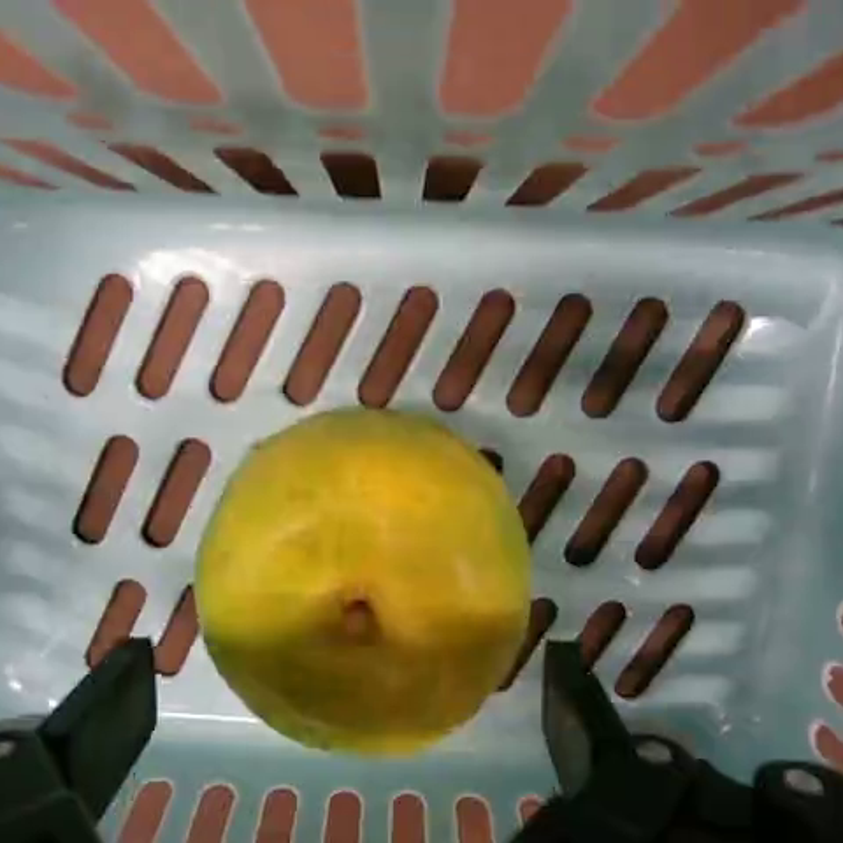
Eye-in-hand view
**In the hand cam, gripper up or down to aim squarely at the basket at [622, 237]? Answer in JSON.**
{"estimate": "up"}

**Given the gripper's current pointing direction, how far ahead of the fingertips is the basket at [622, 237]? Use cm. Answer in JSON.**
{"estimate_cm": 4.6}

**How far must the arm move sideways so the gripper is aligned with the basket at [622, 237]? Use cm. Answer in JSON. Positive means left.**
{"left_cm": -7.2}

